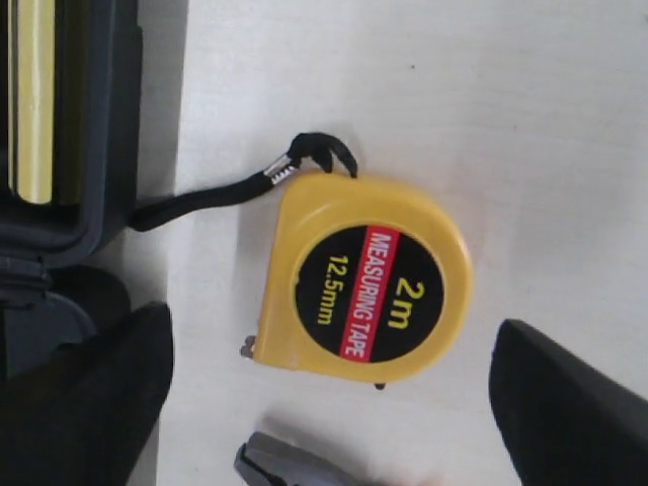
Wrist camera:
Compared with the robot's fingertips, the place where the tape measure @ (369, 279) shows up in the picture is higher.
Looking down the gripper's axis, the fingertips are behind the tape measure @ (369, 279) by 2.0 centimeters.
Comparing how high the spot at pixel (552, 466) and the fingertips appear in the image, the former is lower.
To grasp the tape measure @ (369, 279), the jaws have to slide right.
